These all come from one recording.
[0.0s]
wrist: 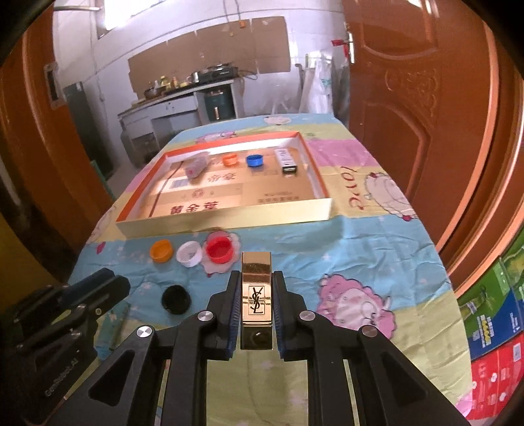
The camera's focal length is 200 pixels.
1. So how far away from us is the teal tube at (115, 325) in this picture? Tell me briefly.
Close to 0.160 m.
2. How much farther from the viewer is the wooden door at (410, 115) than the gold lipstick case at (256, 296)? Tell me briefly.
Roughly 0.327 m farther from the camera.
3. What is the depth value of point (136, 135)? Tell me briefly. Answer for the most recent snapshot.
Looks like 1.639 m.
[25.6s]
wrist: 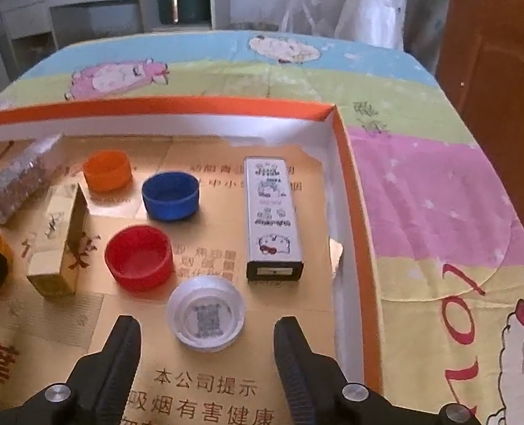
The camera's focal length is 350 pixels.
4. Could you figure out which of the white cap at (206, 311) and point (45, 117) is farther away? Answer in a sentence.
I'd go with point (45, 117).
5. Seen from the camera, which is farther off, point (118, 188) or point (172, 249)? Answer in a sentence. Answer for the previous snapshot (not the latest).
I think point (118, 188).
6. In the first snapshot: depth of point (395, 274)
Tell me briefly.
0.171 m.
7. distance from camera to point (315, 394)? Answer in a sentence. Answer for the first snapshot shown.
It's 0.041 m away.
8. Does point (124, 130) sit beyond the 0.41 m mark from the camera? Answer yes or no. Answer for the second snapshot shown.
no
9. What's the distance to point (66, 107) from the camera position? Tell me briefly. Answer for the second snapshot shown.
Close to 0.225 m.
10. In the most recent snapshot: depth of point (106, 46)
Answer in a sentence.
I'd say 0.433 m.
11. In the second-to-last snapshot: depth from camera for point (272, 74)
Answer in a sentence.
The depth is 1.620 m.
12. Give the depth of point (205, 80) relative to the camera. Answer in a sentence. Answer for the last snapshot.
I'd say 0.321 m.
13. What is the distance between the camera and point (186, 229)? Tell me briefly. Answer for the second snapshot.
Close to 0.176 m.
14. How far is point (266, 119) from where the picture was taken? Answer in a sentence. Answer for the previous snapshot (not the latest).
It's 0.574 m away.
